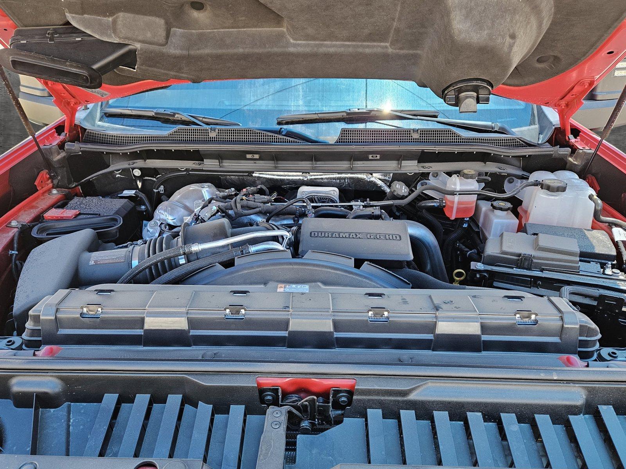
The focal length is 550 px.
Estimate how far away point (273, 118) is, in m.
1.801
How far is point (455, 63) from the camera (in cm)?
106.6
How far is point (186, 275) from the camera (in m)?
1.286
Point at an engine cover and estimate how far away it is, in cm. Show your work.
Location: (357, 238)
Edges: (300, 233), (409, 243)
Apparent size = sqrt((409 - 300)**2 + (243 - 233)**2) = 109 px
Real size ~ 27.2 cm
Depth = focal length * real size / apparent size = 550 * 27.2 / 109 = 137.2 cm
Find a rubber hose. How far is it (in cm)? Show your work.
Location: (456, 193)
Edges: (368, 204), (541, 183)
Apparent size = sqrt((541 - 368)**2 + (204 - 183)**2) = 174 px
Real size ~ 49.8 cm
Depth = focal length * real size / apparent size = 550 * 49.8 / 174 = 157.4 cm
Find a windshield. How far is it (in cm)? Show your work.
Location: (310, 100)
Edges: (97, 106), (535, 109)
Apparent size = sqrt((535 - 97)**2 + (109 - 106)**2) = 438 px
Real size ~ 145.2 cm
Depth = focal length * real size / apparent size = 550 * 145.2 / 438 = 182.3 cm
